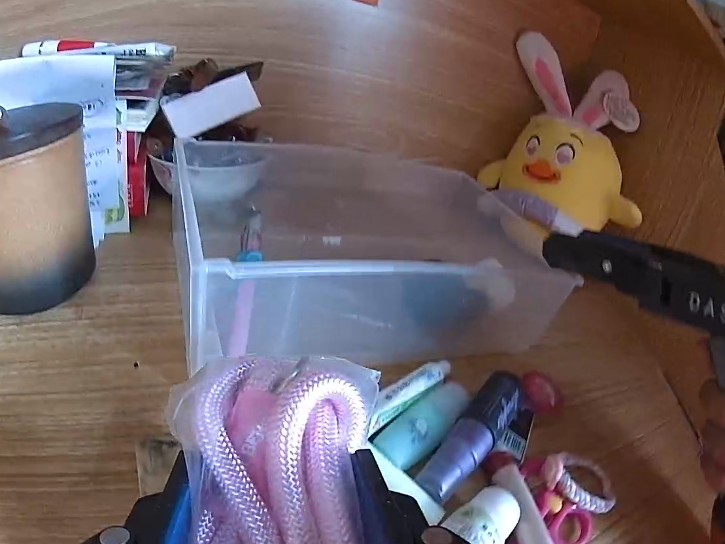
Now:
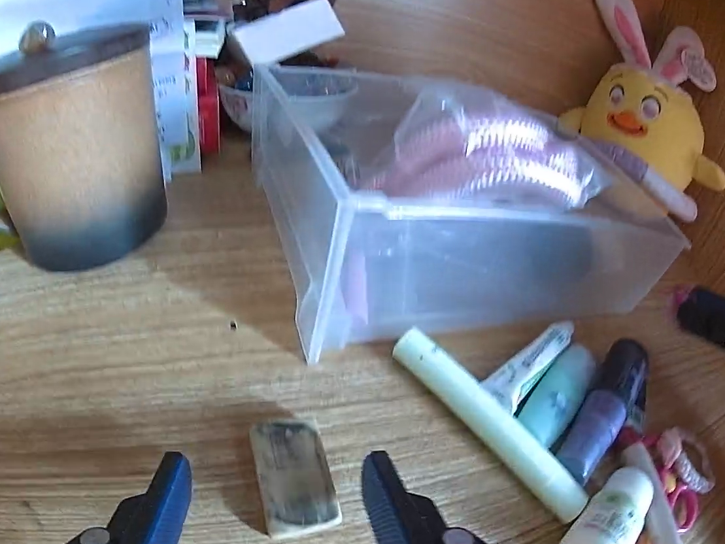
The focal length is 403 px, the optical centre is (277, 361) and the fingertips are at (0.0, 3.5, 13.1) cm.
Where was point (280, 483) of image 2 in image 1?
[154, 486]
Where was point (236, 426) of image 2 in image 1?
[129, 443]
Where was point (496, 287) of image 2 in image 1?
[372, 331]
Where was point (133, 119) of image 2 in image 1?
[66, 193]
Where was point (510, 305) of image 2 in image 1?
[388, 347]
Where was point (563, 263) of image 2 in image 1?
[445, 308]
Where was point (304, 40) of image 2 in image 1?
[226, 113]
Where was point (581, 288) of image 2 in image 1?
[470, 329]
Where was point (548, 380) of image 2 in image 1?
[412, 410]
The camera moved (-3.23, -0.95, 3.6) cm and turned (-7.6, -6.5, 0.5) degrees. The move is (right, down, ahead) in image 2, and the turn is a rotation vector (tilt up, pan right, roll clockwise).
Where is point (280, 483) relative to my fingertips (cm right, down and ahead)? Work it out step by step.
Same point in image 1: (154, 486)
Lens distortion: too large to triangulate
Depth ≈ 12.6 cm
Right of the camera = (x - centre x) · depth / focal length = (280 - 277) · 12.6 / 403 = 0.1 cm
Down from the camera = (y - centre y) · depth / focal length = (483 - 361) · 12.6 / 403 = 3.8 cm
Offset = (right, down, depth) - fingertips = (0.1, 3.8, 12.6) - (0.0, 3.5, 13.1) = (0.1, 0.3, -0.5) cm
Between the fingers? yes
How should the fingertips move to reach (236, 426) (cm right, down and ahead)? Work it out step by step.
Same point in image 1: (129, 443)
Lens distortion: too large to triangulate
Depth ≈ 14.7 cm
Right of the camera = (x - centre x) · depth / focal length = (236 - 277) · 14.7 / 403 = -1.5 cm
Down from the camera = (y - centre y) · depth / focal length = (426 - 361) · 14.7 / 403 = 2.4 cm
Offset = (right, down, depth) - fingertips = (-1.5, 2.4, 14.7) - (0.0, 3.5, 13.1) = (-1.5, -1.1, 1.6) cm
Between the fingers? no
